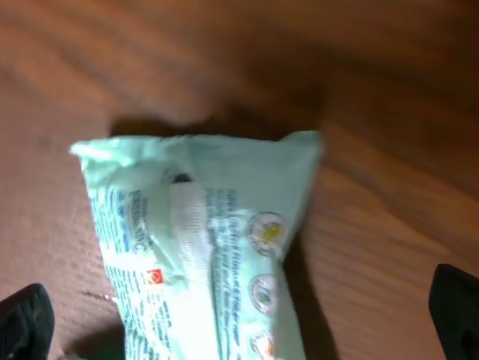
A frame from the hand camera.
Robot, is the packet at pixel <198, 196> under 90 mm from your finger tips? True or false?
true

